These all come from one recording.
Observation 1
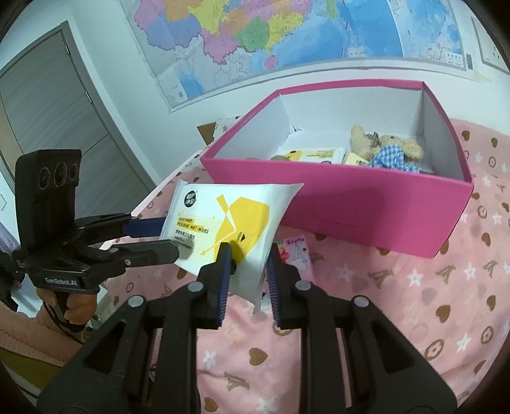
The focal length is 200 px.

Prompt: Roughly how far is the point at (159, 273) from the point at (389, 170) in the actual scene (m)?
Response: 0.31 m

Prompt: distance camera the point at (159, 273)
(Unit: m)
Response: 0.26 m

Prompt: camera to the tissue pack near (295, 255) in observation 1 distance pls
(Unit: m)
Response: 0.18 m

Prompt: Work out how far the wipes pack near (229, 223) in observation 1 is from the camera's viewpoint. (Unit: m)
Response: 0.14 m

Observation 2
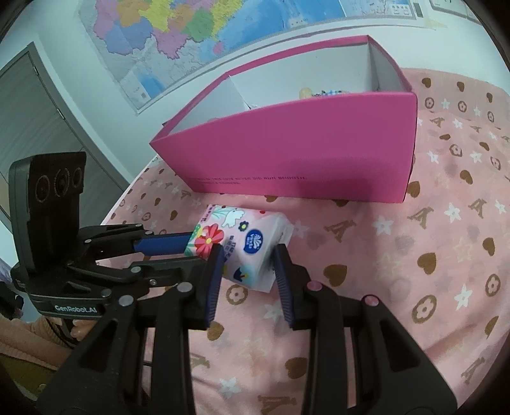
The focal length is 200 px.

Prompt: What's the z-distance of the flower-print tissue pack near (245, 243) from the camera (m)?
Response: 0.13 m

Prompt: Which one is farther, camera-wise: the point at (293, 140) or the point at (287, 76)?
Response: the point at (287, 76)

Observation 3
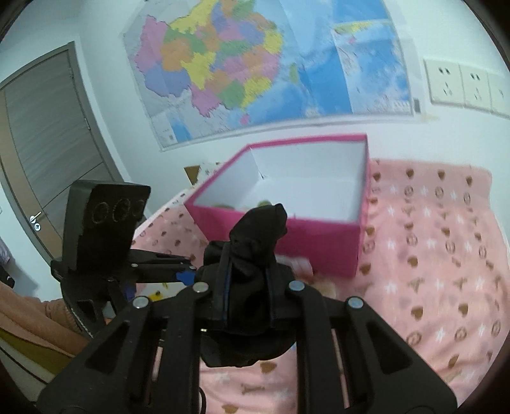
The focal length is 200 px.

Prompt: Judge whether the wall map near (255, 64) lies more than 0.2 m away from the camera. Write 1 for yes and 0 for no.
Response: 1

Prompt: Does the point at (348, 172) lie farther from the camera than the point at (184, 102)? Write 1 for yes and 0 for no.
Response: 0

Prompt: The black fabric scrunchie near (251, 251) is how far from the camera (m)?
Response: 0.10 m

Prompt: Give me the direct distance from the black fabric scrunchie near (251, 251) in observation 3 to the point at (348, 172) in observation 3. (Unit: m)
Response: 0.36 m

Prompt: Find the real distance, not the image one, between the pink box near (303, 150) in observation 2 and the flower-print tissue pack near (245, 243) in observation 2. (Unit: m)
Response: 0.08 m

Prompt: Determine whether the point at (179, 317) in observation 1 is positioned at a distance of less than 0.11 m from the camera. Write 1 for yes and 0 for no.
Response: 1

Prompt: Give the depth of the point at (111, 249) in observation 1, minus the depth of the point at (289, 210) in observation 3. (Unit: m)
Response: -0.28 m

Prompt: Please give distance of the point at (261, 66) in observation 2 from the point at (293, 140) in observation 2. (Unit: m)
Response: 0.26 m

